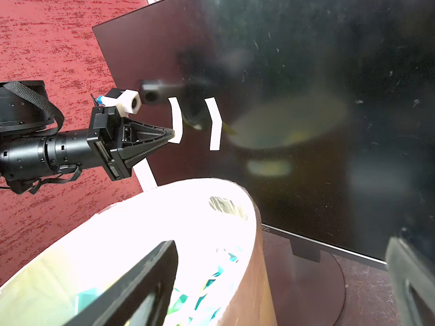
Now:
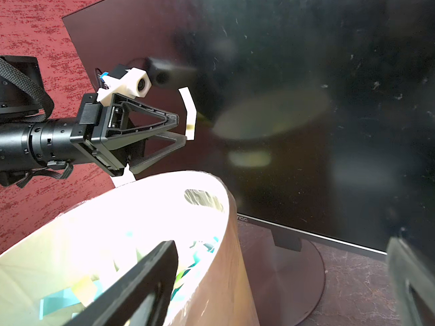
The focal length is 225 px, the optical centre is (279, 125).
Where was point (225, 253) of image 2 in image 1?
[253, 269]
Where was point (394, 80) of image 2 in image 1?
out of view
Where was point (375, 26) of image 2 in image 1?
[417, 43]
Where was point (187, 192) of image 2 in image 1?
[211, 199]
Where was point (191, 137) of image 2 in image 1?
[216, 146]
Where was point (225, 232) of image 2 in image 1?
[253, 247]
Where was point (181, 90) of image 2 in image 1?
[207, 101]
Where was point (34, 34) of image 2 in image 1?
[73, 40]
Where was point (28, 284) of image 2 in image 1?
[66, 281]
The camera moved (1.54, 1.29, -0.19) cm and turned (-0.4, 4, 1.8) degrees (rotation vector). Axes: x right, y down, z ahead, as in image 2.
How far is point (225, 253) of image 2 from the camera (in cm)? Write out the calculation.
Match in image 1: (253, 269)
Lens distortion: small, but non-square pixels can throw off triangulation
Depth: about 19.7 cm
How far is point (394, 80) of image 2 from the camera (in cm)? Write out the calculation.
Match in image 1: out of view, so can't triangulate
Depth: about 21.0 cm
